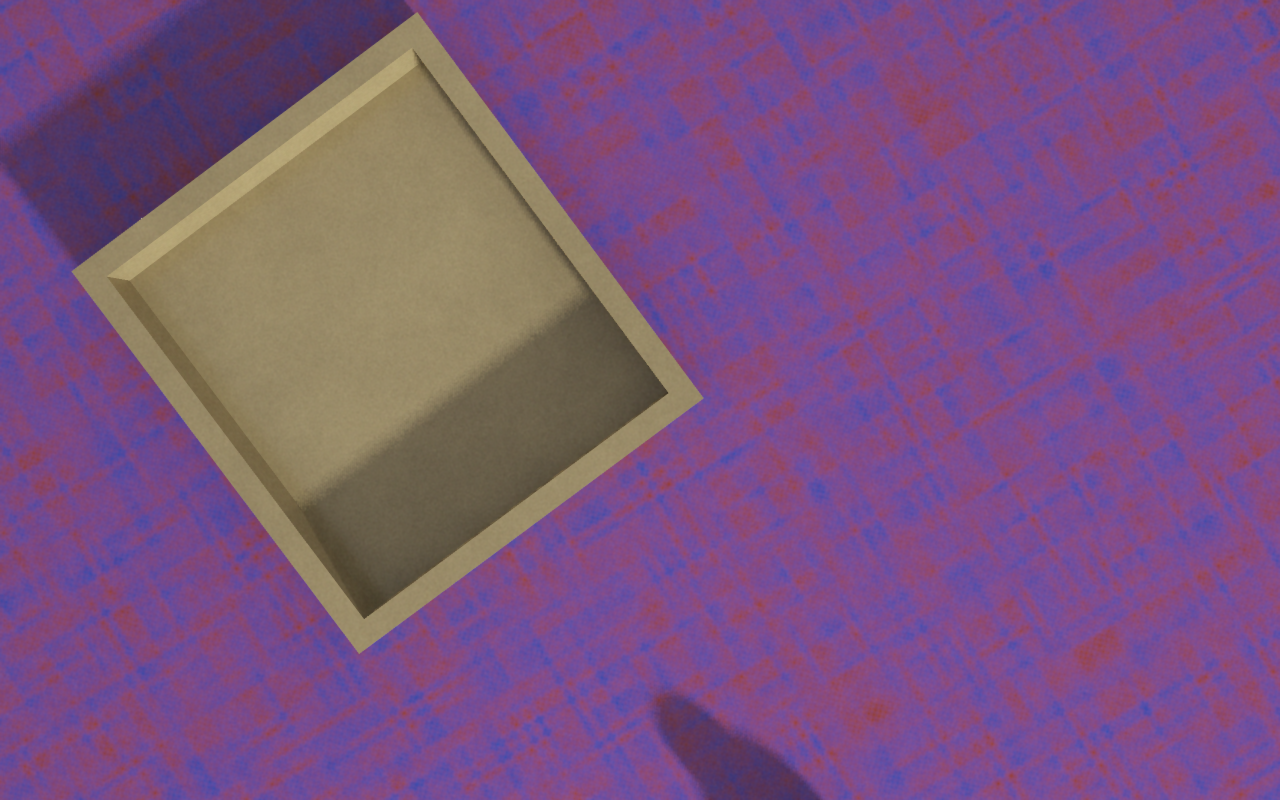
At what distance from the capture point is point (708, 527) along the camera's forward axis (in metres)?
0.325

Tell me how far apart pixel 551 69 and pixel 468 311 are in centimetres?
6.3

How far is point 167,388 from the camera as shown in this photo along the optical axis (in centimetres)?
30.7

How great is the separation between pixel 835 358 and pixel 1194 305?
0.296ft

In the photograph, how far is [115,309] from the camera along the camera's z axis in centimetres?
30.7

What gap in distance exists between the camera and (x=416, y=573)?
322 mm

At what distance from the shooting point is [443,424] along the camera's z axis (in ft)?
1.055

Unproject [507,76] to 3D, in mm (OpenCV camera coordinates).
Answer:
(-33, -80, 322)

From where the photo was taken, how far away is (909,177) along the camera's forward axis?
32.3 cm

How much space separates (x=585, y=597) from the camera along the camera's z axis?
32.6 centimetres

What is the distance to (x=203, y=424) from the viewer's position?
1.009 feet

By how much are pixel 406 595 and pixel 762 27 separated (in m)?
0.163

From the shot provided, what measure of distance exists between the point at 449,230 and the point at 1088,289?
15.9 cm

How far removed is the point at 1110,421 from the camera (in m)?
0.325

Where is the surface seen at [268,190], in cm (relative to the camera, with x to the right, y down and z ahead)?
(-9.1, -5.1, 32.0)

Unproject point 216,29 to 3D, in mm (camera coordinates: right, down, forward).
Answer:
(-105, -92, 322)

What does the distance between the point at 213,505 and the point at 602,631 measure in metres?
0.102

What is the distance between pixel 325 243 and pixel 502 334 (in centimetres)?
4.9
